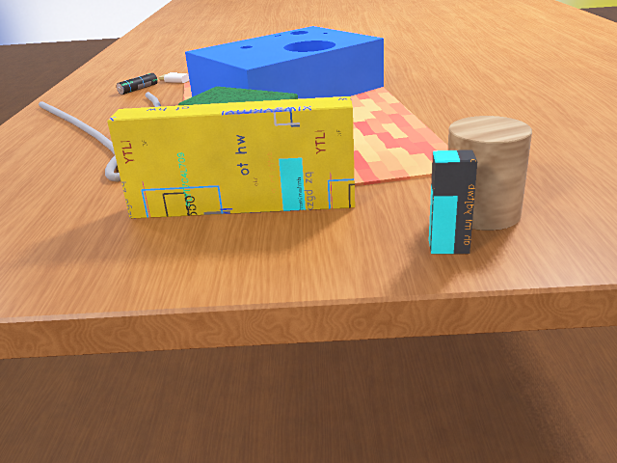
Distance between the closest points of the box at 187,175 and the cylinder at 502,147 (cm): 5.8 centimeters
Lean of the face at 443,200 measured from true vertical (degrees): 0°
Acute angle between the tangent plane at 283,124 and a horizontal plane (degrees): 90°
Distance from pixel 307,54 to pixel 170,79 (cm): 22.2 centimeters
